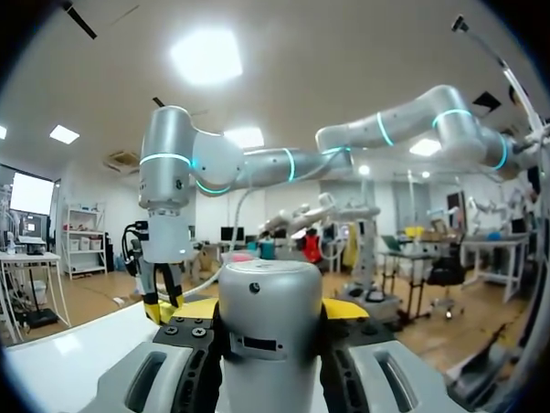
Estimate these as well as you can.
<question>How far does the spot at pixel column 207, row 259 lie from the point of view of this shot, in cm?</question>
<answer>~346.9 cm.</answer>
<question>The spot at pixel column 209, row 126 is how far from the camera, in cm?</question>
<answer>~272.8 cm.</answer>
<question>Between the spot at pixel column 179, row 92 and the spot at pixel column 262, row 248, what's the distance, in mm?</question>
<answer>~2076 mm.</answer>
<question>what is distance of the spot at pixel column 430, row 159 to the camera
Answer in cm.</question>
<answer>~358.3 cm.</answer>
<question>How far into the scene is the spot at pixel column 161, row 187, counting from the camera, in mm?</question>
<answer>~270 mm.</answer>
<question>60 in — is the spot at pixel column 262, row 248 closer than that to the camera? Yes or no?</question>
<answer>No.</answer>
